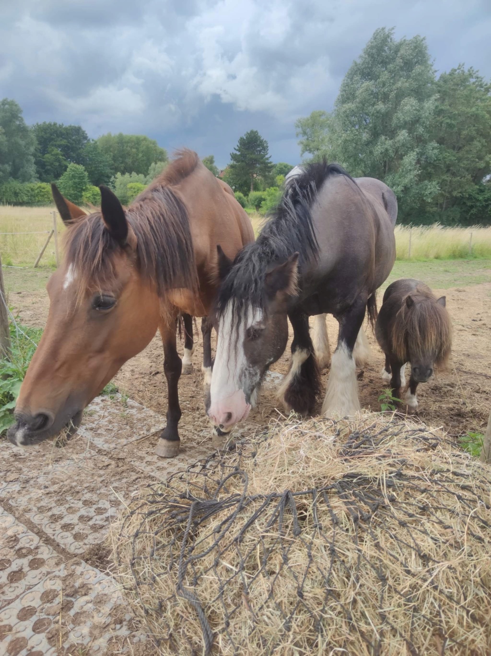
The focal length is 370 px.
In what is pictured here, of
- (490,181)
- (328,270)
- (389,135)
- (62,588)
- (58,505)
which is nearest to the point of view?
(62,588)

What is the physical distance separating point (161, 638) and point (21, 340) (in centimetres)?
366

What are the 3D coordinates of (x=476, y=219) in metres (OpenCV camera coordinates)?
(18.31, -8.57, 29.30)

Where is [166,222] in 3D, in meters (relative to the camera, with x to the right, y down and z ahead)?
(-0.47, -0.63, 2.20)

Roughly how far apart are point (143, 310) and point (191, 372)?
8.54 ft

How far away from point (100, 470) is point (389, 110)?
26416 mm

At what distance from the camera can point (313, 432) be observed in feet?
5.23

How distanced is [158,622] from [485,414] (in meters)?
3.32

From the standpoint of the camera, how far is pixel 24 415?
1.73 m

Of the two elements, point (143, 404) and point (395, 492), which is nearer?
point (395, 492)

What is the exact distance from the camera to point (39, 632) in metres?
1.52

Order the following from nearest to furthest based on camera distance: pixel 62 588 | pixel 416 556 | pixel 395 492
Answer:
pixel 416 556 < pixel 395 492 < pixel 62 588

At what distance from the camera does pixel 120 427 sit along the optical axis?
3227mm

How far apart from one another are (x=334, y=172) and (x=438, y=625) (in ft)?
10.1

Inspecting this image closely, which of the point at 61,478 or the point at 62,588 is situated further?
the point at 61,478

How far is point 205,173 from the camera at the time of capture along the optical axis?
305 centimetres

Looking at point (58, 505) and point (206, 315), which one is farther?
point (206, 315)

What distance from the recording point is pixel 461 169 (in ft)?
89.8

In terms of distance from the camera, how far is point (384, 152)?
22.6 m

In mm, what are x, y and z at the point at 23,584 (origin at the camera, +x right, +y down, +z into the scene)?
(-1036, 1200, 1727)

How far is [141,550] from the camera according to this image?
138 centimetres

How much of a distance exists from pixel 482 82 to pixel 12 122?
44.4m

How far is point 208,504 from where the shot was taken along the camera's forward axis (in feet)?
4.69
